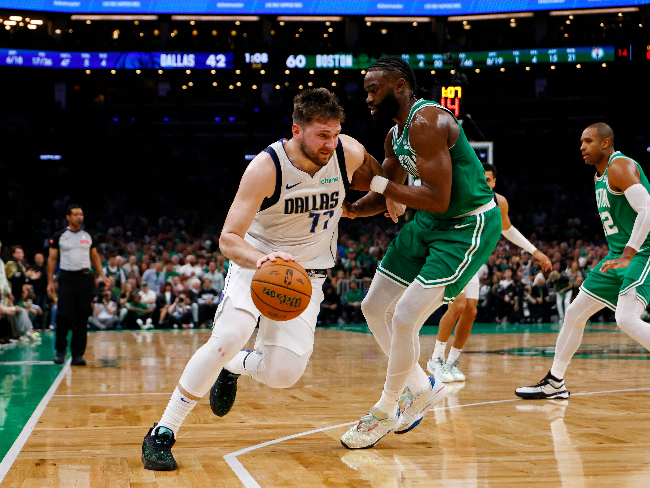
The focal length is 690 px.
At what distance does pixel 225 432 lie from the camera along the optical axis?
4213 millimetres

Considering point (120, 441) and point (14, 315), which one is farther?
point (14, 315)

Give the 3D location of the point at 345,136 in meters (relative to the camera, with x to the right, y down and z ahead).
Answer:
(0.11, -0.61, 3.93)

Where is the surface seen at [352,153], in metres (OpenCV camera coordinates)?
(0.15, -0.50, 3.81)

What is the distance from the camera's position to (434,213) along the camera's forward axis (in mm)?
4018

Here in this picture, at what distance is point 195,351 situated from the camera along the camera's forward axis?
25.9ft

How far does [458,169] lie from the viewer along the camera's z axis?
12.7 ft

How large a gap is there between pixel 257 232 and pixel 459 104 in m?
11.9

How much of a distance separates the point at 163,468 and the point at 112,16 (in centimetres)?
2844

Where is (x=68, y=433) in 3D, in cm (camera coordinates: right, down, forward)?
(-154, 114, 415)

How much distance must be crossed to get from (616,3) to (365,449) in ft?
89.0

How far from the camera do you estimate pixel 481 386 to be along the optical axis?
6041 mm

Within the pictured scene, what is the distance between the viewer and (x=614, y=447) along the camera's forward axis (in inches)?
145

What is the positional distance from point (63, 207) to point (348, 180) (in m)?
22.2

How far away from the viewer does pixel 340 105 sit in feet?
11.7

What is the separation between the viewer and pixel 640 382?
6285mm

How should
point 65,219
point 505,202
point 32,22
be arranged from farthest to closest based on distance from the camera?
point 32,22, point 65,219, point 505,202

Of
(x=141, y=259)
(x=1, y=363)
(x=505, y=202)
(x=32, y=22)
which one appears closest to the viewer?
(x=505, y=202)

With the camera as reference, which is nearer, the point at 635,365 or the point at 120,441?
the point at 120,441

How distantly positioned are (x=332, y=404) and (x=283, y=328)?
1.78 meters

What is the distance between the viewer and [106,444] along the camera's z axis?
3.85 meters

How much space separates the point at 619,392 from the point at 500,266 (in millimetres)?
11264

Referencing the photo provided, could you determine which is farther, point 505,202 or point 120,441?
point 505,202
